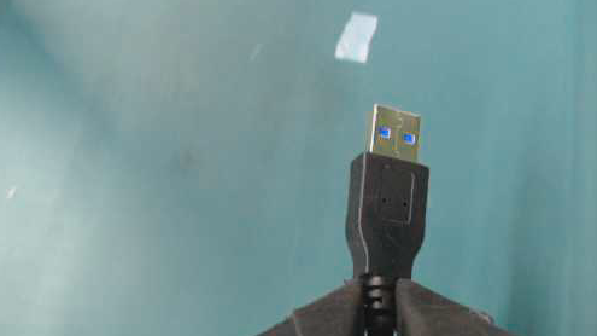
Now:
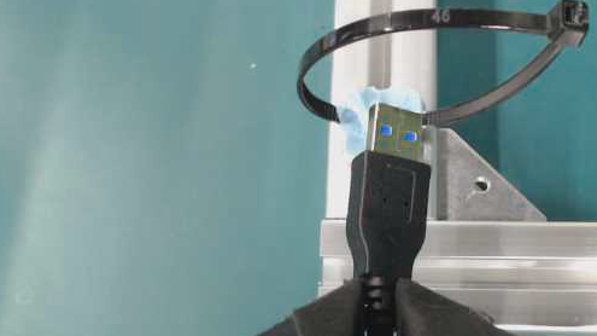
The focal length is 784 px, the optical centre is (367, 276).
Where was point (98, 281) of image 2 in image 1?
out of view
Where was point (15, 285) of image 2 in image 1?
out of view
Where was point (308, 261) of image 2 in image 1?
out of view
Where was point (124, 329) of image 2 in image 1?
out of view
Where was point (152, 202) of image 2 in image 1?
out of view
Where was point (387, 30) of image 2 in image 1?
out of view
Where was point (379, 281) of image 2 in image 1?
moved
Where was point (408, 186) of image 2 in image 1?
moved
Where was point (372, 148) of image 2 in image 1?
moved
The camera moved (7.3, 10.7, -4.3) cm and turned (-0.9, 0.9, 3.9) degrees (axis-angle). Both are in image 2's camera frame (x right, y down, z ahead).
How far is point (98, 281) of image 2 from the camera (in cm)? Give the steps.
In image 1: out of view, so can't triangulate
Depth by eye ≈ 23.0 cm
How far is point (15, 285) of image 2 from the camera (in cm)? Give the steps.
In image 1: out of view, so can't triangulate
Depth by eye ≈ 23.1 cm
